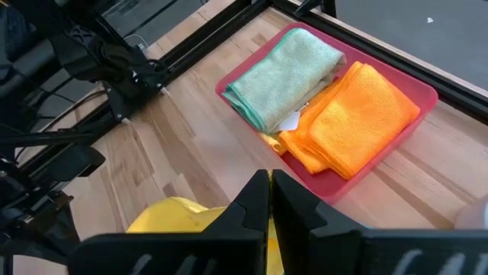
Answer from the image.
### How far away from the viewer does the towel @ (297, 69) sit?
Around 36.6 cm

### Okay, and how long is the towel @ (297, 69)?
Around 16.2 cm

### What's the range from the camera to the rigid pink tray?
Around 33.2 cm

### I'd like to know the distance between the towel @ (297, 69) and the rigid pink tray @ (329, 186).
Around 17.4 cm

